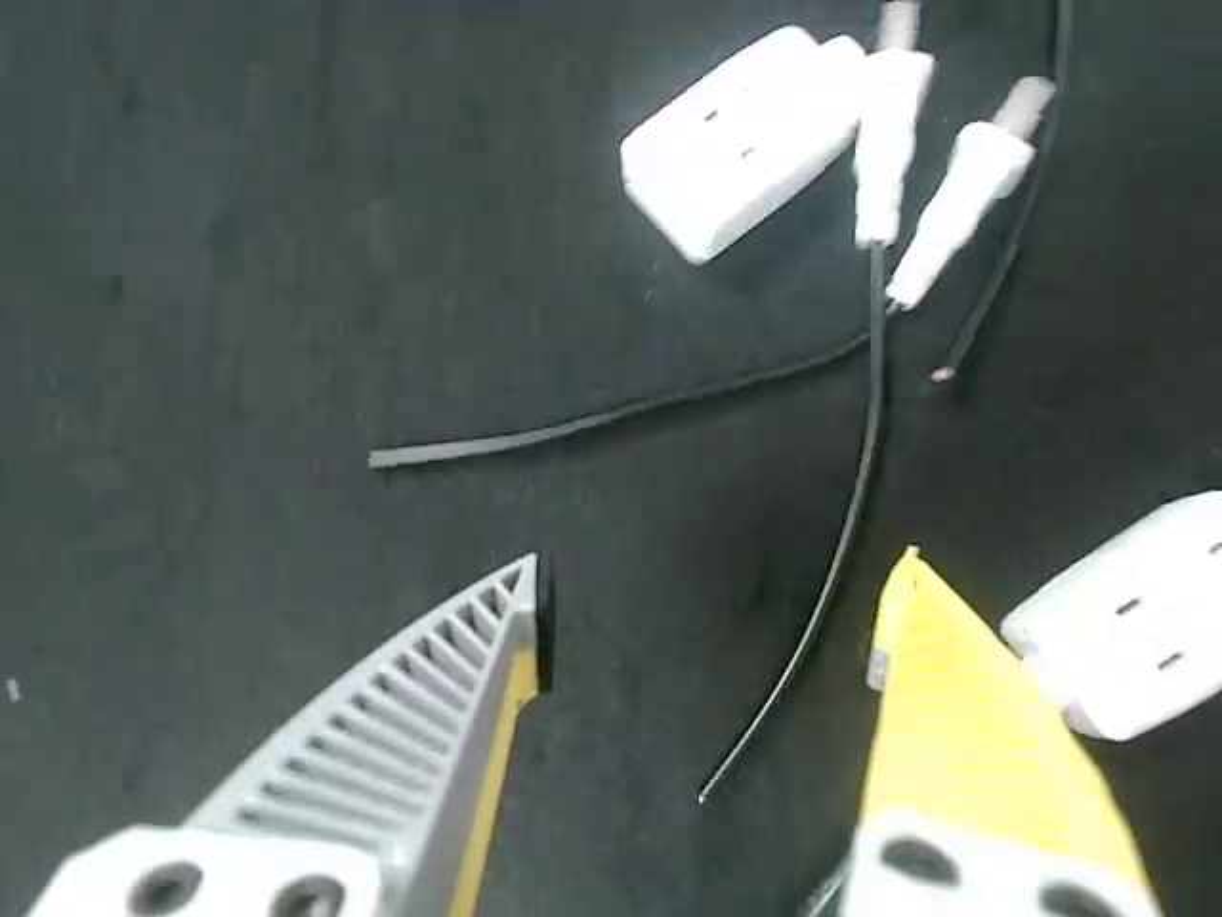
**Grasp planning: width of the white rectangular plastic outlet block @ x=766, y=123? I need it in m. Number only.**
0.032

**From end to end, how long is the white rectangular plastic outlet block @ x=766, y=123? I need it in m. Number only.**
0.058

